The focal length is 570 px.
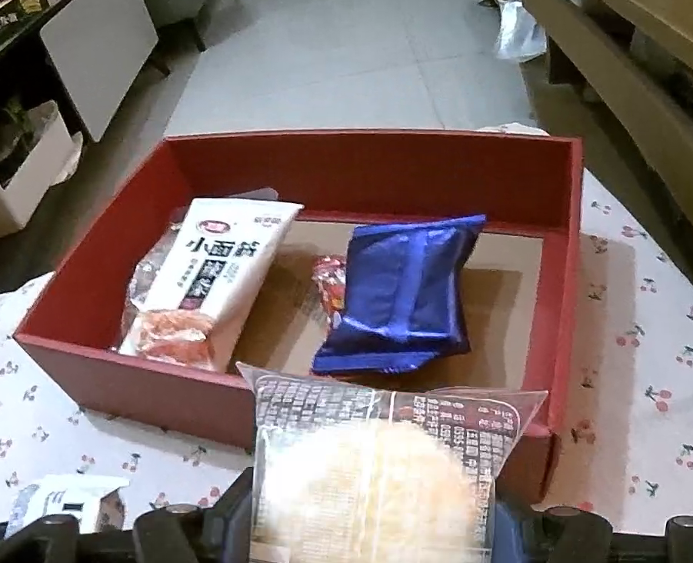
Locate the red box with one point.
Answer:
[179,384]

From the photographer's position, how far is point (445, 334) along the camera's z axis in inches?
9.88

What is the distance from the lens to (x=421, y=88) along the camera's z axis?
1.101 meters

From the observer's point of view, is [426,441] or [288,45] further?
[288,45]

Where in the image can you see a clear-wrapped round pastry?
(371,527)

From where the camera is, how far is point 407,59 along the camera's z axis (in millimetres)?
1217

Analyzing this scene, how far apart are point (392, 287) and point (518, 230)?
112 millimetres

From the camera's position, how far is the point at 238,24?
1.691 m

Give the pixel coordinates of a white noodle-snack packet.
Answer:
(225, 269)

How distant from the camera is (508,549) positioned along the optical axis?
95mm

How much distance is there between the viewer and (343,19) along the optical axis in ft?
4.947

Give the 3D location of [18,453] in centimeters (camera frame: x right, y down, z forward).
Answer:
(-21.1, 10.3, 31.1)

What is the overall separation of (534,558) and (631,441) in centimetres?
18.8

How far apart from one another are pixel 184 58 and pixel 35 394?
1.454 metres

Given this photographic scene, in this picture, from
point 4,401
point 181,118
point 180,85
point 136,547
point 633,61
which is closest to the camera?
point 136,547

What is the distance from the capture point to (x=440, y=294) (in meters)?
0.267

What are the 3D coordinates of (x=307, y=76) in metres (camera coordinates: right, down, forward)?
(-0.092, -0.473, 1.261)

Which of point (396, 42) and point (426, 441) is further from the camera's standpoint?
point (396, 42)

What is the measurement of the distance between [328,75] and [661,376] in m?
1.121

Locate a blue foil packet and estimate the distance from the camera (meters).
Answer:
(410, 292), 0.275 meters

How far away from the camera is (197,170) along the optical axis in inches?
15.84
